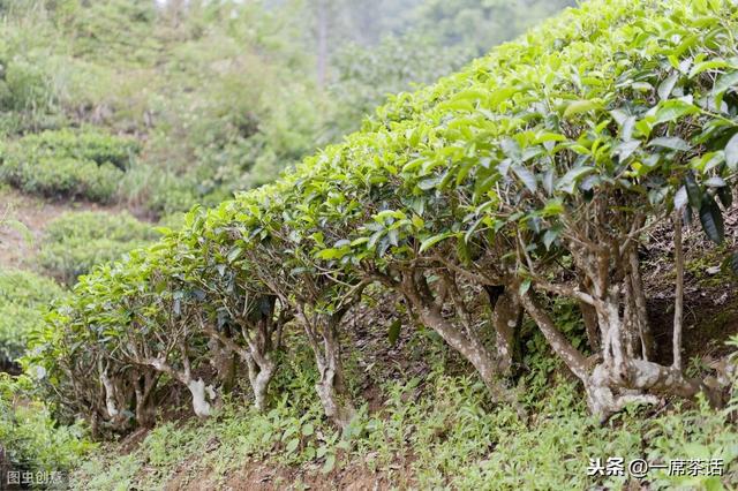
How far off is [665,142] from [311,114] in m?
12.2

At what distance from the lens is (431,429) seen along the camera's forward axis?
3.47 metres

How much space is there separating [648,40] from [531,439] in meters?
1.71

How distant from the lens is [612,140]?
2.38m

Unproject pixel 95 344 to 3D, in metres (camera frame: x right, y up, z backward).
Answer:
(-2.07, -0.74, -5.21)

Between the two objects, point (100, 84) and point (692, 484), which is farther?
point (100, 84)

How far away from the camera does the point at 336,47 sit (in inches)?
1030

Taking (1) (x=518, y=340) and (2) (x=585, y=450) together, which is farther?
(1) (x=518, y=340)

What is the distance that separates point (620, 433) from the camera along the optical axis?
107 inches

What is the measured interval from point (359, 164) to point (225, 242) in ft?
3.96

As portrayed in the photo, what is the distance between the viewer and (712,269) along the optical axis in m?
3.55

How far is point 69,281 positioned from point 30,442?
5.45 m

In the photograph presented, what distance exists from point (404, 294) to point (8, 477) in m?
2.69

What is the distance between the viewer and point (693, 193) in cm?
230

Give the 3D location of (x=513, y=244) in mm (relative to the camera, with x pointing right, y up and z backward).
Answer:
(674, 3, -3209)

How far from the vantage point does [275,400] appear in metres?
4.59

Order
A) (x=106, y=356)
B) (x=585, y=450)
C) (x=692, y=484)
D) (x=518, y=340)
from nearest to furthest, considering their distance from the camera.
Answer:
(x=692, y=484) → (x=585, y=450) → (x=518, y=340) → (x=106, y=356)

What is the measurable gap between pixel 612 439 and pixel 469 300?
174 cm

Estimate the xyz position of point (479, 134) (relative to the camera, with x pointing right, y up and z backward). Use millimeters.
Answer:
(392, 396, -2455)

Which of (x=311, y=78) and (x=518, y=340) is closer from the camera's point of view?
(x=518, y=340)

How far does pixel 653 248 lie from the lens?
4.09 metres

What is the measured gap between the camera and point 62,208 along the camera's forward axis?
465 inches

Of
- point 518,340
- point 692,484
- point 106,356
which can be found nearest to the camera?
point 692,484
